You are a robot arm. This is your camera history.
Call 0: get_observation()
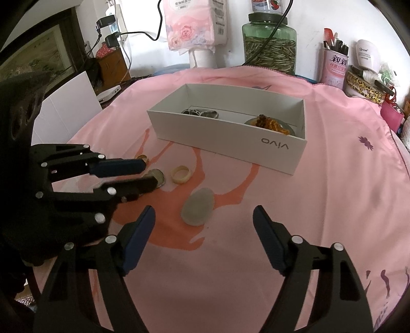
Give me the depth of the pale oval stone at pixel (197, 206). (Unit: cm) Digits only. 13.8
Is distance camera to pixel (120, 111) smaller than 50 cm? Yes
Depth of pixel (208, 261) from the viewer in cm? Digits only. 10.7
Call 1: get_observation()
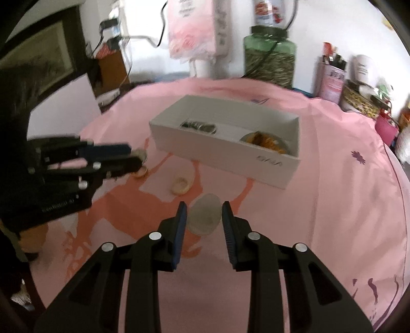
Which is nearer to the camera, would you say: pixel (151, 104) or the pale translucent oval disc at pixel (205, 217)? pale translucent oval disc at pixel (205, 217)
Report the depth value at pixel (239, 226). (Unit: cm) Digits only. 9.0
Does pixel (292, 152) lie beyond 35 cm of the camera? No
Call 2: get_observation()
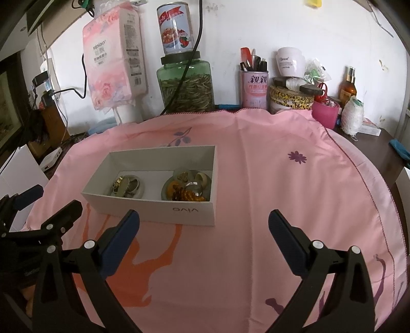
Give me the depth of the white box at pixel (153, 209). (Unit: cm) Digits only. 16.0
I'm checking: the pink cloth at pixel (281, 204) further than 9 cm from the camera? Yes
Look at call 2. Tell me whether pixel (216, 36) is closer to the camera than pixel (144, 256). No
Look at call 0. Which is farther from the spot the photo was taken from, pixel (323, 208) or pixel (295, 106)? pixel (295, 106)
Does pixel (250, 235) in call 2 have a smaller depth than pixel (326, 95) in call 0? Yes
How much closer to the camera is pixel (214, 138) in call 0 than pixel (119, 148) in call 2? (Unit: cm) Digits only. 15.2
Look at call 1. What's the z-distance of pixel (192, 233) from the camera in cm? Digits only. 13.4
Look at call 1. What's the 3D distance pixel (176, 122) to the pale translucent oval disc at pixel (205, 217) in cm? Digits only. 16.6
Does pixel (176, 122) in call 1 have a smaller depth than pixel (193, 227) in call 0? No
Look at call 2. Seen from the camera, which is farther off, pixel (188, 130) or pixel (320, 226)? pixel (188, 130)
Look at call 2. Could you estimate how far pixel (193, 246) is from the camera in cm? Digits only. 15.5
